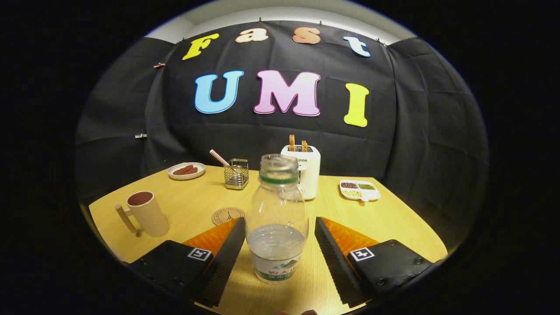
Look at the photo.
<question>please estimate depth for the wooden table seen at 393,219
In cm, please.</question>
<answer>28.7 cm</answer>
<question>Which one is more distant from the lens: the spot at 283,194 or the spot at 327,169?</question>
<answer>The spot at 327,169</answer>
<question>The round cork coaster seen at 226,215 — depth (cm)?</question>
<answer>32.3 cm</answer>
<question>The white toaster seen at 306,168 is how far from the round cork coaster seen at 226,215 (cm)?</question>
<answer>25.7 cm</answer>
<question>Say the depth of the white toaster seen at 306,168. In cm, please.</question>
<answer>39.0 cm</answer>
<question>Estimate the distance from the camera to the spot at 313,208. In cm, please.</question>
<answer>39.2 cm</answer>
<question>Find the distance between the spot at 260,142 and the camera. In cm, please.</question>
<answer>71.9 cm</answer>
